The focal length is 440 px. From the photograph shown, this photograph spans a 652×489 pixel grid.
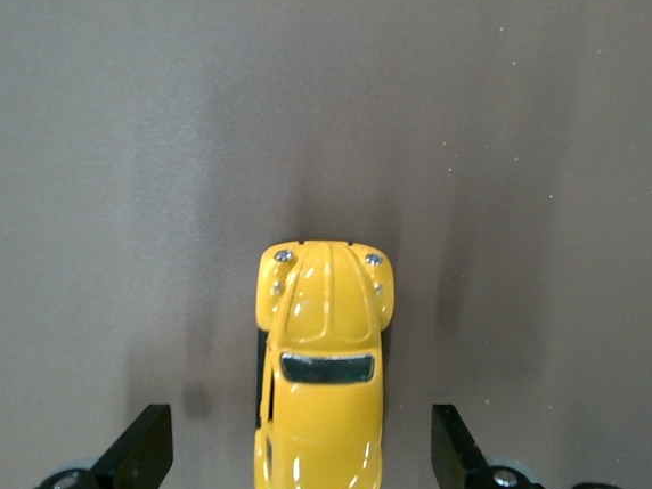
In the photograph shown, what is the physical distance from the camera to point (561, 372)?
18.0cm

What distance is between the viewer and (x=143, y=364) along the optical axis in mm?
163

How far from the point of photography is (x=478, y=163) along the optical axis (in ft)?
0.555

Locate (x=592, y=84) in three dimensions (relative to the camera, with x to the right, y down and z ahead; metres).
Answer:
(0.104, -0.063, 0.171)

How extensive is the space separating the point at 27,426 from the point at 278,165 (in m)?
0.132

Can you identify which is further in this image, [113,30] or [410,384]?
[410,384]

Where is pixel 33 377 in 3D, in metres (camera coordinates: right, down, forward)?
(-0.106, 0.048, 0.160)

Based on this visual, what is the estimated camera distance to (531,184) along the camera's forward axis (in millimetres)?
172

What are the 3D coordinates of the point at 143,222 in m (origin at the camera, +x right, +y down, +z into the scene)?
(-0.066, -0.008, 0.159)

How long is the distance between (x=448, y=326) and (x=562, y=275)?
5.1 cm

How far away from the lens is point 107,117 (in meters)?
0.154

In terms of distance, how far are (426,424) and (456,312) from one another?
47mm

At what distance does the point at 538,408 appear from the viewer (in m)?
0.181

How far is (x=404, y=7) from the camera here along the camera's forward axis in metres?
0.161

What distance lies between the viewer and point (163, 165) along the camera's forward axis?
0.158 metres

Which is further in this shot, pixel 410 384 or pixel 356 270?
pixel 410 384

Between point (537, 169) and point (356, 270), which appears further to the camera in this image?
point (537, 169)

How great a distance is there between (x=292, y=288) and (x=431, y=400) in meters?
0.079

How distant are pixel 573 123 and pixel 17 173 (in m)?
0.206

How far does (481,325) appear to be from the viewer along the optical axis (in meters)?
0.175

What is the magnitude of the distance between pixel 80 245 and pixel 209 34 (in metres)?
0.088
